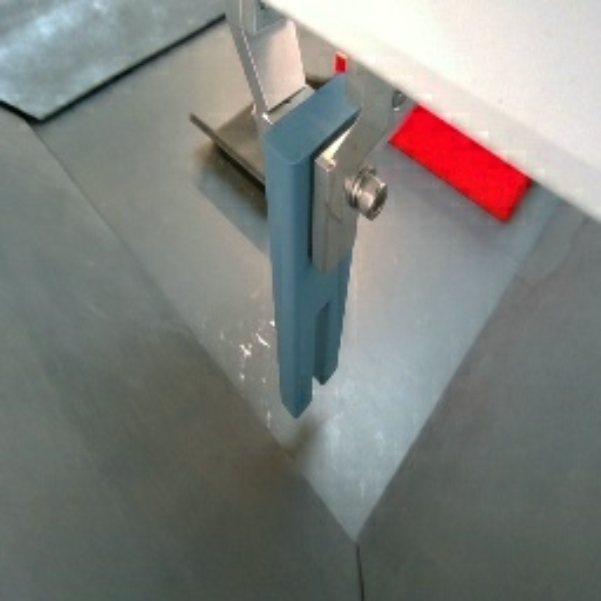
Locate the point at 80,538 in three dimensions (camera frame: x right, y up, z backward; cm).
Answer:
(-8.8, -7.4, -15.0)

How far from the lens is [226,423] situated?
0.814 ft

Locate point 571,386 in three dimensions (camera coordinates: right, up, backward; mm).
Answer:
(164, -38, -214)

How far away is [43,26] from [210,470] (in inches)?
19.17

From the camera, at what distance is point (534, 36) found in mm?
58

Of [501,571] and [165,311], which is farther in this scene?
[165,311]

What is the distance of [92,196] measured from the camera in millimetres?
394

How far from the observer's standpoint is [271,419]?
282 millimetres

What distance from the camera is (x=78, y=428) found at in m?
0.184

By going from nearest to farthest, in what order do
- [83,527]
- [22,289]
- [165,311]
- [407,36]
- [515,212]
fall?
[407,36]
[83,527]
[22,289]
[165,311]
[515,212]

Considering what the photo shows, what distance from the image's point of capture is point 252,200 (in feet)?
1.271

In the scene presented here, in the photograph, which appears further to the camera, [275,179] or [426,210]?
[426,210]

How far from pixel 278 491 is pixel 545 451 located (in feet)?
0.501

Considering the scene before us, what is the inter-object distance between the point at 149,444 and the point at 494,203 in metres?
0.353

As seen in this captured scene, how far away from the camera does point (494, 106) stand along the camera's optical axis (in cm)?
6.4

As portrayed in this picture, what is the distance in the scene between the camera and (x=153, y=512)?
174 millimetres

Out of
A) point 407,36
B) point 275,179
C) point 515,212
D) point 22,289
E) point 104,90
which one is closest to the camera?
point 407,36

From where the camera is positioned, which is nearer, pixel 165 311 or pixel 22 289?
pixel 22 289

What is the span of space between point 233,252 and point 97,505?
222 millimetres

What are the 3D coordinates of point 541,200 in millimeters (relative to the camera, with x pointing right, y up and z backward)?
(260, 79, -382)

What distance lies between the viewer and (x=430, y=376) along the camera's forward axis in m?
0.295

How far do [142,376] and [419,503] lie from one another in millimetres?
184

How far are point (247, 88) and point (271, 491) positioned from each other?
1.298 feet
